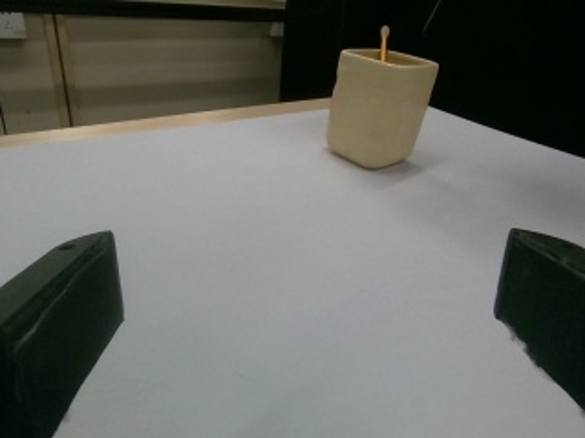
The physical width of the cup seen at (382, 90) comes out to 9.8 centimetres.
